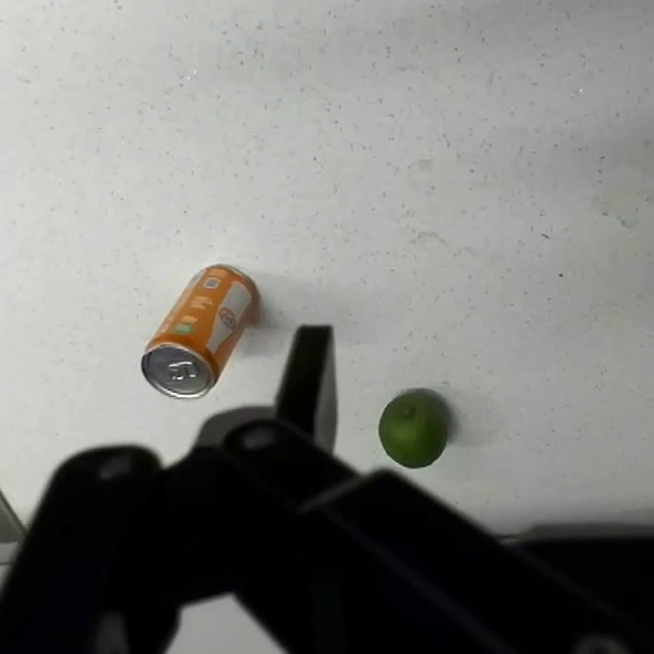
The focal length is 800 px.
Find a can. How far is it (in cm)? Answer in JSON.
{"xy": [210, 319], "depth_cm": 59.5}
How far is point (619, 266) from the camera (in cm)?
60.3
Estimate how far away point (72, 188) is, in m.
0.638
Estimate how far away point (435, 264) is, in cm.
62.6
